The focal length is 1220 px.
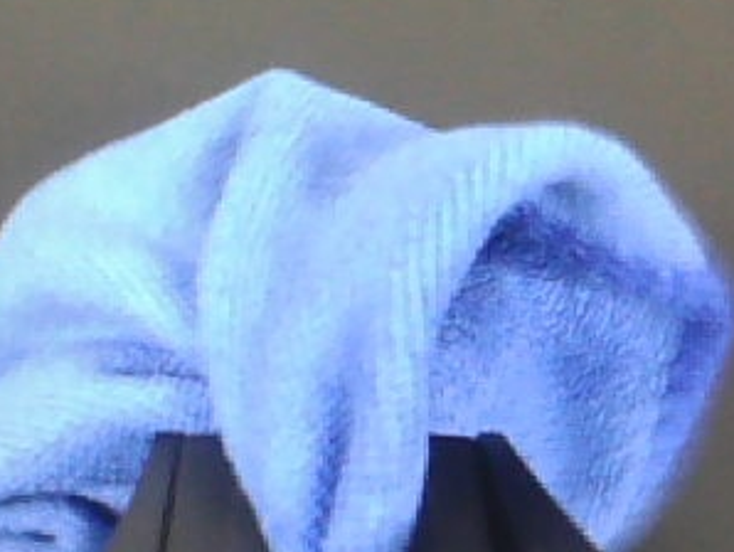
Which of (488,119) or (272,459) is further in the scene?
(488,119)

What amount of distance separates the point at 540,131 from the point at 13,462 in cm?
6.2

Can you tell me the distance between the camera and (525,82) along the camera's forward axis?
0.182 m

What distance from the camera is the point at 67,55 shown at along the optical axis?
7.06 inches

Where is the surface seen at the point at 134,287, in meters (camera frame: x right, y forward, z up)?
(-0.025, 0.130, -0.001)

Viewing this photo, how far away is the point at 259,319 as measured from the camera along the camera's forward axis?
0.380 ft

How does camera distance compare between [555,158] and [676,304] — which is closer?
[555,158]

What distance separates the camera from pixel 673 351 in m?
0.145

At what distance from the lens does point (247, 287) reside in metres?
0.119

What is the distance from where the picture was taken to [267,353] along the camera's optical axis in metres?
0.110

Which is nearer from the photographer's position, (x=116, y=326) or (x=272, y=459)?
(x=272, y=459)

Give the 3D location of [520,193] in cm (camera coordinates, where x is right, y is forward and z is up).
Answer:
(1.5, 11.9, 0.8)

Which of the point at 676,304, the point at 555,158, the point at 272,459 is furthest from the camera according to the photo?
the point at 676,304

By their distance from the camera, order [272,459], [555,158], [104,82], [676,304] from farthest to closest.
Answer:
[104,82] → [676,304] → [555,158] → [272,459]

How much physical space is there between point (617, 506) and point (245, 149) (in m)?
0.062

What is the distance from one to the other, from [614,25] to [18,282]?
100 millimetres

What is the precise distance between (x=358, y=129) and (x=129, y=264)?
0.030 m

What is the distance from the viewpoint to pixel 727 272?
6.83 inches

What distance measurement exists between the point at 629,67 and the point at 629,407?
6.1 centimetres

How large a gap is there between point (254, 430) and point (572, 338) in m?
0.052

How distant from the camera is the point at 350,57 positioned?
182 mm

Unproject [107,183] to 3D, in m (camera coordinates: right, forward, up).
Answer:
(-0.031, 0.142, 0.011)

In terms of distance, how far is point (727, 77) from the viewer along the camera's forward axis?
0.184 metres
